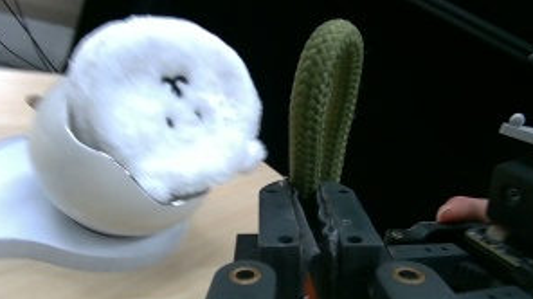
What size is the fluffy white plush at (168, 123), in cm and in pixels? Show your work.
True size: about 12.7 cm
Edge pixels: (136, 16), (190, 196)
Size in the image = sqrt((190 - 136)^2 + (196 - 16)^2) = 188 px
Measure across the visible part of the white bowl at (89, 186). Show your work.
True size: about 10.9 cm
Edge pixels: (35, 124), (167, 228)
Size in the image = sqrt((167 - 35)^2 + (228 - 124)^2) = 168 px
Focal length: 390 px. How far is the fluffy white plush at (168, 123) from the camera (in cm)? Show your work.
Distance from the camera = focal length * true size / size in the image = 390 * 12.7 / 188 = 26.3 cm
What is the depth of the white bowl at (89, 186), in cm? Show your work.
Distance from the camera = focal length * true size / size in the image = 390 * 10.9 / 168 = 25.3 cm
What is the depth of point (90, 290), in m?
0.26
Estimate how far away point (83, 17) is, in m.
1.30
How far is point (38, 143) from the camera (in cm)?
24.8
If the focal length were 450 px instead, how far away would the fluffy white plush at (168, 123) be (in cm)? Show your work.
Distance from the camera = focal length * true size / size in the image = 450 * 12.7 / 188 = 30.4 cm
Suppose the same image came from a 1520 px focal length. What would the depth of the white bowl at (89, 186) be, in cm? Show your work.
Distance from the camera = focal length * true size / size in the image = 1520 * 10.9 / 168 = 98.6 cm
